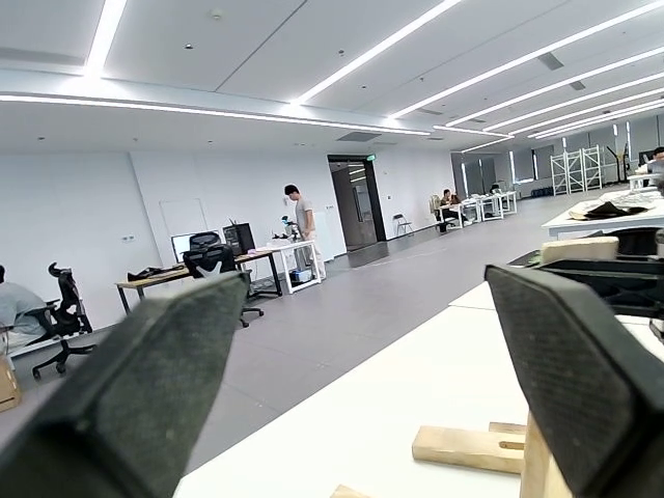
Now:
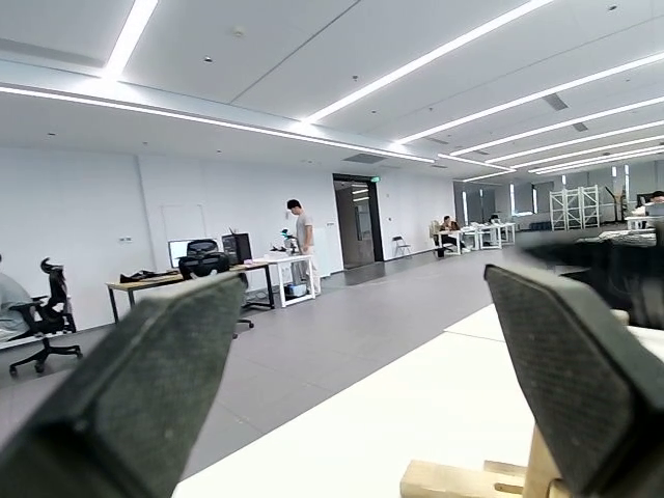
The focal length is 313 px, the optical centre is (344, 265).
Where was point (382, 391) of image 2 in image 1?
[390, 366]
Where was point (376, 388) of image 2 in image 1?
[384, 364]
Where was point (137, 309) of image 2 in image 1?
on the gripper
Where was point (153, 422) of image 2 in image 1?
on the gripper
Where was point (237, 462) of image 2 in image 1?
[258, 441]
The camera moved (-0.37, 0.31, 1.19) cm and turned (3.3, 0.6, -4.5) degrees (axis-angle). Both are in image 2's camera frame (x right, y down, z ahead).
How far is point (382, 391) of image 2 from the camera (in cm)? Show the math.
Match in image 1: (390, 366)
Lens distortion: small
With the camera's turn undone = (390, 366) rotated by (-3.3, -0.6, 4.5) degrees = (379, 389)
Disparity in x = 379 - 382 = -3 px, too small to triangulate
Depth by eye ≈ 53.6 cm
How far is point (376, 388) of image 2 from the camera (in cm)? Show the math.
Match in image 1: (384, 364)
Lens distortion: small
With the camera's turn undone = (384, 364) rotated by (-3.3, -0.6, 4.5) degrees = (373, 387)
Disparity in x = 373 - 376 = -3 px, too small to triangulate
Depth by eye ≈ 55.1 cm
